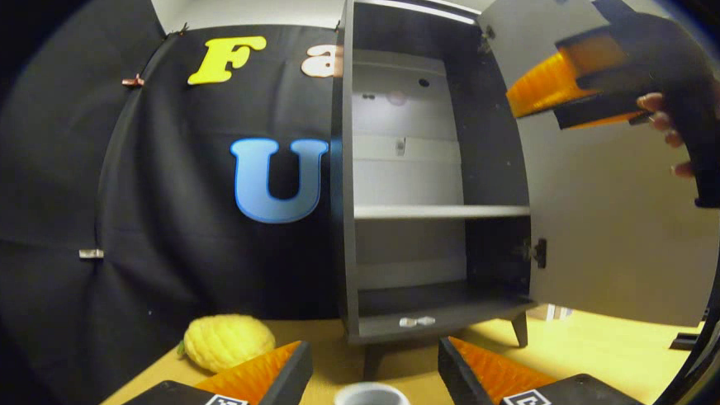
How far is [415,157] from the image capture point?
672mm

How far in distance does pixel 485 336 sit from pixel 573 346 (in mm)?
225

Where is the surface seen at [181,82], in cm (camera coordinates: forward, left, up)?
(72.8, 67.2, 52.4)

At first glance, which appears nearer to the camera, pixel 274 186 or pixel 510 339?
pixel 510 339

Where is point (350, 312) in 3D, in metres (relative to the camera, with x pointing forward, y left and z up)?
(0.351, 0.015, -0.179)

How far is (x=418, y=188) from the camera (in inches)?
26.12

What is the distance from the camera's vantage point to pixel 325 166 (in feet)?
2.651

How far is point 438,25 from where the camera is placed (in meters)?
0.538

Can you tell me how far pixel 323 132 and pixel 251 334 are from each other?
2.265ft

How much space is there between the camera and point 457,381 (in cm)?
9.2

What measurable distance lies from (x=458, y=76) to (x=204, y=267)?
1.004m

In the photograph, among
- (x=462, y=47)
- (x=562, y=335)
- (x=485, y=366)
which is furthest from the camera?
(x=462, y=47)

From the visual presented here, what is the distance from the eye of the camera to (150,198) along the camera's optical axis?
2.158 ft

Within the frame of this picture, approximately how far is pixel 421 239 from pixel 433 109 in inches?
16.73

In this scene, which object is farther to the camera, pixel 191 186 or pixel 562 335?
pixel 191 186

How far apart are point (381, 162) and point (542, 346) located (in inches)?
24.83

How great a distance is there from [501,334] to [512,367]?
0.561 metres

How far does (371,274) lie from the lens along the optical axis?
60.6 centimetres

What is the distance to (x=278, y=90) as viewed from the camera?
2.690 ft

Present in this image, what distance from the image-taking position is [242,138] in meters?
0.766

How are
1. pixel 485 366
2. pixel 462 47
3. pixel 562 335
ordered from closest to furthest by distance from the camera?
pixel 485 366 < pixel 562 335 < pixel 462 47

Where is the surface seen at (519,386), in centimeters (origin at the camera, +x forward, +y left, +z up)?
(6.6, -6.4, -8.3)

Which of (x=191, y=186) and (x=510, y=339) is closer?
(x=510, y=339)
